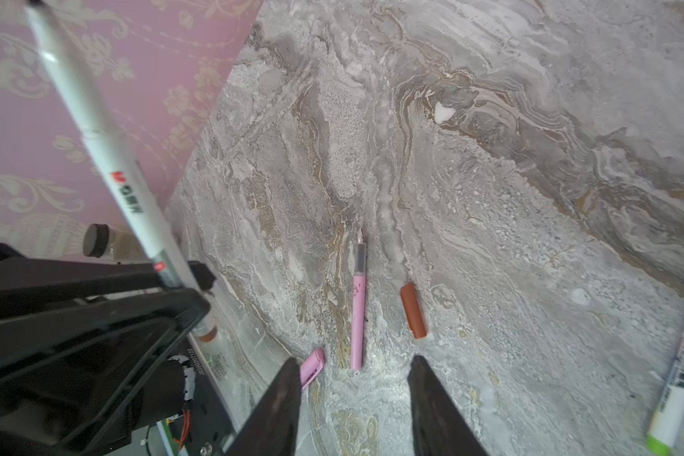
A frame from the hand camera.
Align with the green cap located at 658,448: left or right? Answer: Right.
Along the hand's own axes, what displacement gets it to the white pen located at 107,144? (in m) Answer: 0.073 m left, then 0.066 m up, then 0.021 m forward.
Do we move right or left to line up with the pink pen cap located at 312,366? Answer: Left.
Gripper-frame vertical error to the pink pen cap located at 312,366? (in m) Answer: 0.172 m down.
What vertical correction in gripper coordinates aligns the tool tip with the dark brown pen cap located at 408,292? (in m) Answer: 0.086 m down.
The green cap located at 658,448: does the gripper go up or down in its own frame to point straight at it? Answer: Down.
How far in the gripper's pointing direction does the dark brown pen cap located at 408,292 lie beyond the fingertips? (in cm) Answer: 13.4 cm.
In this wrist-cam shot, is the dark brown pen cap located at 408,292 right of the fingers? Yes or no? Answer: Yes.
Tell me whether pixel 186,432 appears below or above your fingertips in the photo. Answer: Below.
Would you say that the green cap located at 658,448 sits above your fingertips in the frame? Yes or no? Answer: No.
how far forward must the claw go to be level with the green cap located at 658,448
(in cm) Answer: 2.8 cm.
